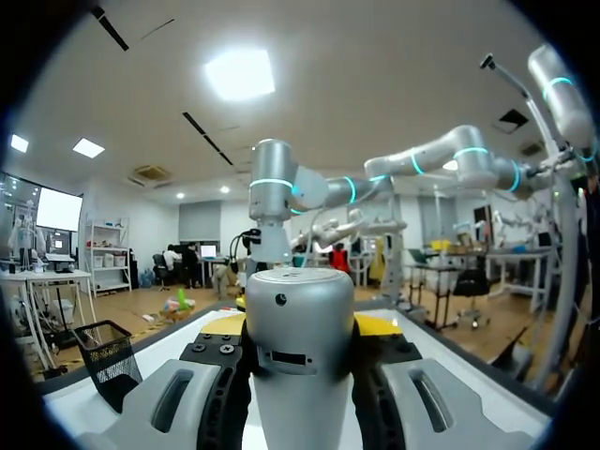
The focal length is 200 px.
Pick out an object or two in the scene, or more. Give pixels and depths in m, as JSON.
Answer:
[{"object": "probe", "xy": [300, 346], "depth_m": 0.068}]

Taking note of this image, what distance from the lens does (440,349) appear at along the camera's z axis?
266 mm

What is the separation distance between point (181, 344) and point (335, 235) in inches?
55.76

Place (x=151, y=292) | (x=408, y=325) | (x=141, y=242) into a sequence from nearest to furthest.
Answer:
(x=408, y=325) → (x=151, y=292) → (x=141, y=242)

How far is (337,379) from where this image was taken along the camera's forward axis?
70 millimetres

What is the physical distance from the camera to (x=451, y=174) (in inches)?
146.25

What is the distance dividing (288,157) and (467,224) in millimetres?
5004

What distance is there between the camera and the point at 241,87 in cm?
155.2

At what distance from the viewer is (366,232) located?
181.3 cm

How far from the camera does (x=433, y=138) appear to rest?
8.250 ft

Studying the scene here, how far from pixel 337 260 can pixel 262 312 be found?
168.33 inches

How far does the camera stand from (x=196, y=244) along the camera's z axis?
4.733m

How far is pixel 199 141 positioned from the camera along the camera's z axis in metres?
2.528

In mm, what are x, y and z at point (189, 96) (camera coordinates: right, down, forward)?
(-1292, -1530, 1564)

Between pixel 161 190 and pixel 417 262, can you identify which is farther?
pixel 161 190

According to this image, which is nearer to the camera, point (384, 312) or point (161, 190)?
point (384, 312)

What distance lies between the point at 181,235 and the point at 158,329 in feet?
11.868

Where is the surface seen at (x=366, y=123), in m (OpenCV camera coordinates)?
(0.863, -1.530, 2.405)
